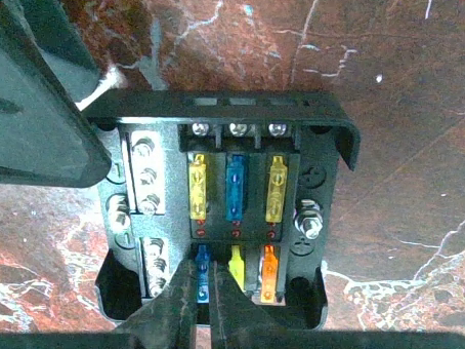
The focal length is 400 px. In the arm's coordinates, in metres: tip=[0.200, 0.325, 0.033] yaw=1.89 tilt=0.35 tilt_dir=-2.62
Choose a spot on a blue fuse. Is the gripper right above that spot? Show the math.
Blue fuse: at (236, 172)
Going straight down, the gripper lands at: (199, 226)
Offset right in the picture ≈ 0.015 m
Offset up in the picture ≈ 0.040 m
Picture right, in the arm's axes = (cos(yaw), sin(yaw)) = (cos(1.89), sin(1.89)) = (-0.314, 0.949)
Picture up, in the arm's axes = (-sin(yaw), cos(yaw)) = (-0.949, -0.314)
Move = offset right × picture right + offset up × picture up = 0.015 × (-0.314, 0.949) + 0.040 × (-0.949, -0.314) = (-0.043, 0.002) m
Target = tip + move = (0.200, 0.325) + (-0.043, 0.002) = (0.157, 0.327) m
Distance to move = √((-0.043)² + 0.002²) = 0.043 m
Lined up (within 0.02 m)? 0.043 ≥ 0.02, so no
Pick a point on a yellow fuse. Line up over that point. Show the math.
Yellow fuse: at (279, 168)
Going straight down, the gripper lands at: (199, 226)
Offset right in the picture ≈ 0.029 m
Offset up in the picture ≈ 0.042 m
Picture right, in the arm's axes = (cos(yaw), sin(yaw)) = (cos(1.89), sin(1.89)) = (-0.314, 0.949)
Picture up, in the arm's axes = (-sin(yaw), cos(yaw)) = (-0.949, -0.314)
Move = offset right × picture right + offset up × picture up = 0.029 × (-0.314, 0.949) + 0.042 × (-0.949, -0.314) = (-0.049, 0.014) m
Target = tip + move = (0.200, 0.325) + (-0.049, 0.014) = (0.151, 0.339) m
Distance to move = √((-0.049)² + 0.014²) = 0.051 m
Lined up already (within 0.02 m)? 0.051 ≥ 0.02, so no
